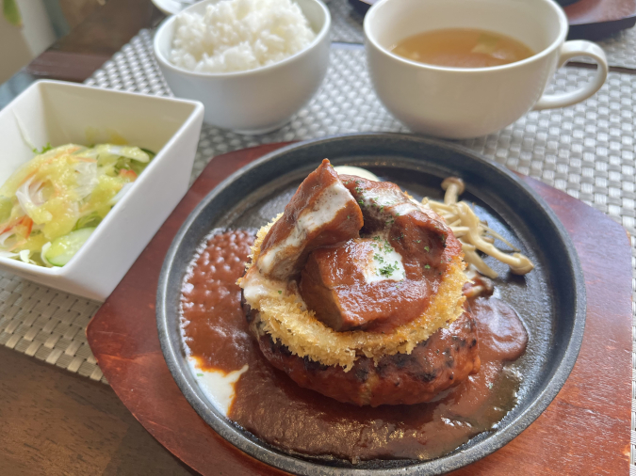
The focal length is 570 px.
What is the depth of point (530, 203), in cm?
30.9
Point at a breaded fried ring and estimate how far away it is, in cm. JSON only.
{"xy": [355, 341], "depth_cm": 24.9}
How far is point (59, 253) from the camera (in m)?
0.323
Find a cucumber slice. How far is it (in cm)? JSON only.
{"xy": [67, 246], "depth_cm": 32.7}
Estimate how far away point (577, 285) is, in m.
0.272
